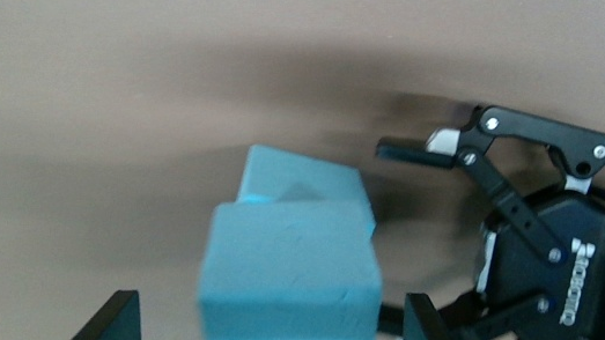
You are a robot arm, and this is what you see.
Prompt: What's the hand-relative offset to the blue block near (289,290)? Answer in a sentence.
Response: Move 0.006 m right, 0.012 m up and 0.017 m back.

